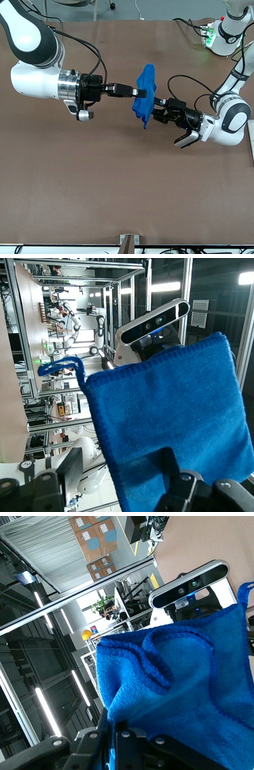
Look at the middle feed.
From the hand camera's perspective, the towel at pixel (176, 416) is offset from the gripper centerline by 4.2 cm up.
